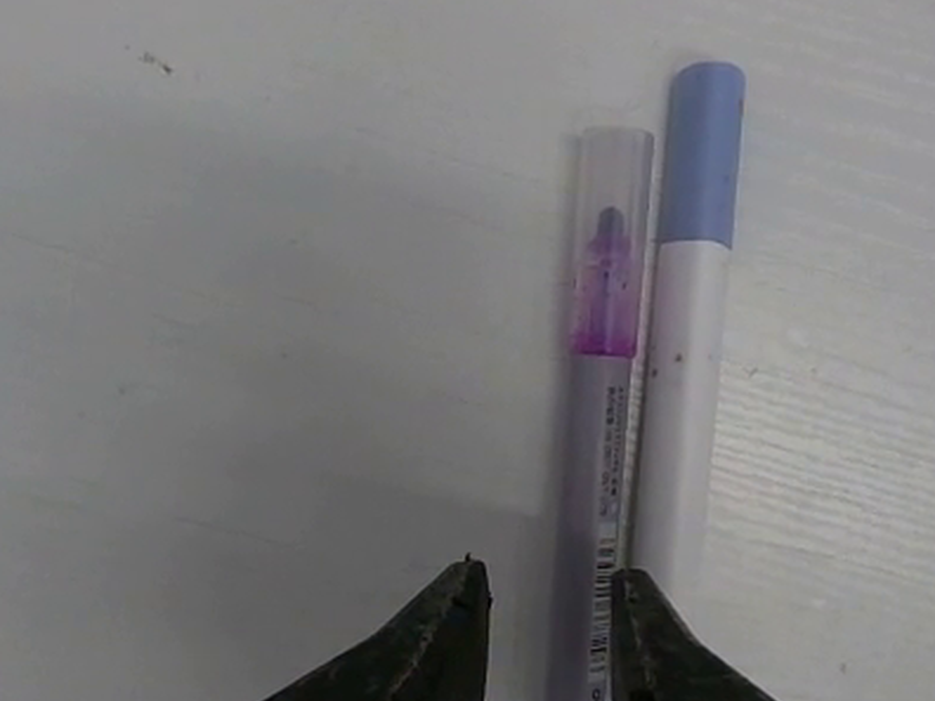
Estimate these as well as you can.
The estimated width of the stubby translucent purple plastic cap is 0.013 m.
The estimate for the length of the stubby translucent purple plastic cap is 0.041 m.
